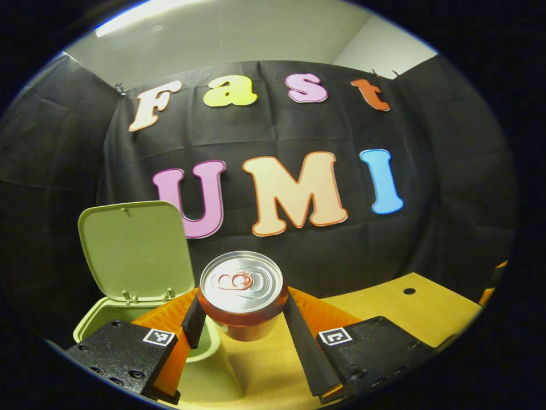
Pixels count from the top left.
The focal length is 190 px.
Query: Say the depth of the spot at pixel (x=308, y=130). Measure in inches. Return JSON.
Result: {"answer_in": 24.4}
Query: Say the depth of the spot at pixel (x=182, y=263). Measure in inches. Return JSON.
Result: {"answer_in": 10.5}
Query: Say the depth of the spot at pixel (x=241, y=300). Measure in inches. Return JSON.
Result: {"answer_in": 3.8}
Query: Say the depth of the spot at pixel (x=142, y=324). Measure in inches. Return JSON.
Result: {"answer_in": 2.3}
Query: Say the depth of the spot at pixel (x=213, y=295). Measure in inches. Return JSON.
Result: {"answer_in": 3.8}
Query: Say the depth of the spot at pixel (x=347, y=255). Measure in inches. Return JSON.
Result: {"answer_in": 24.3}
Query: Say the depth of the spot at pixel (x=212, y=213). Measure in inches. Return JSON.
Result: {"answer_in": 23.6}
